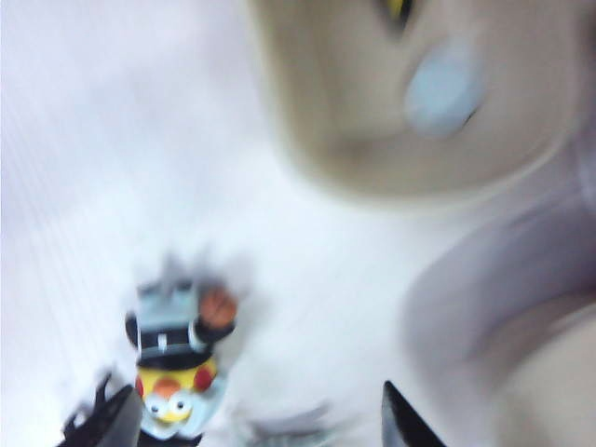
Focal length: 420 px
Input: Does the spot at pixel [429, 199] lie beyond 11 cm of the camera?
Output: Yes.
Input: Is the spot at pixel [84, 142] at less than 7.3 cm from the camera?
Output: No.
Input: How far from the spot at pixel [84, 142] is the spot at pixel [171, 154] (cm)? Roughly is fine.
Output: 4
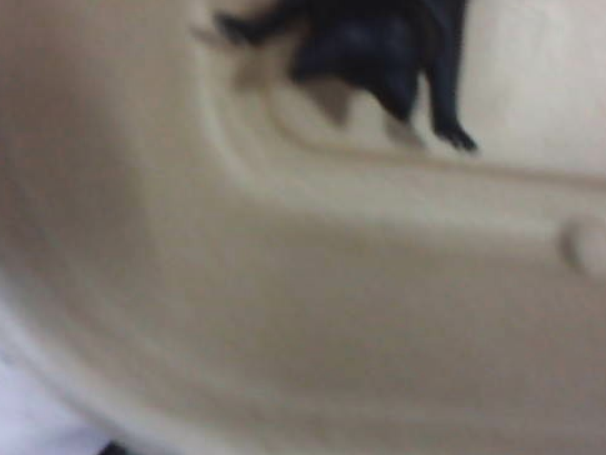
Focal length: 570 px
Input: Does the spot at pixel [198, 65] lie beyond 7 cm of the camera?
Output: Yes.
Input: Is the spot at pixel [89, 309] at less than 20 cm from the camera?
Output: Yes.
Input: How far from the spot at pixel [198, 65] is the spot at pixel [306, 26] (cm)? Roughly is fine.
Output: 2
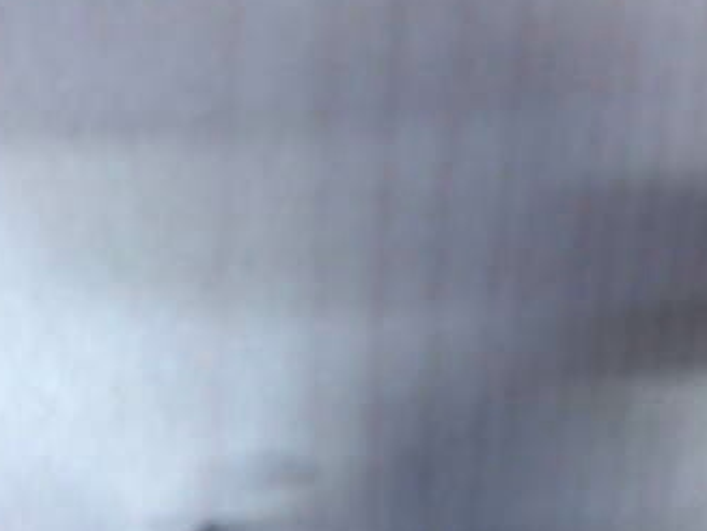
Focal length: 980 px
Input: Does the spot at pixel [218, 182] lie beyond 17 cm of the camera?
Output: No.
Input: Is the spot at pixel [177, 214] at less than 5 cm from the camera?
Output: No.
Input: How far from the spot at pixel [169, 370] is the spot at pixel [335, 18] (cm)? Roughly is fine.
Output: 4
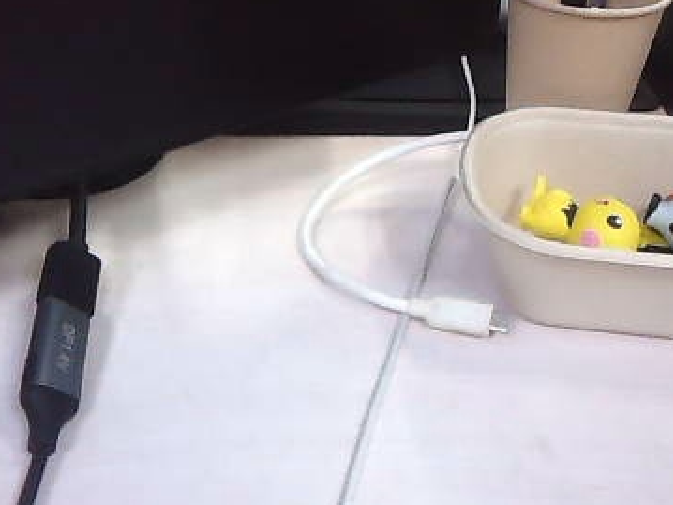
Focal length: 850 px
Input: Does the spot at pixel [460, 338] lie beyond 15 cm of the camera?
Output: Yes.
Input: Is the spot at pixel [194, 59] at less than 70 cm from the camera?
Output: Yes.
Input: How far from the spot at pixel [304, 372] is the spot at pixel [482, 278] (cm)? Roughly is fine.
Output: 9
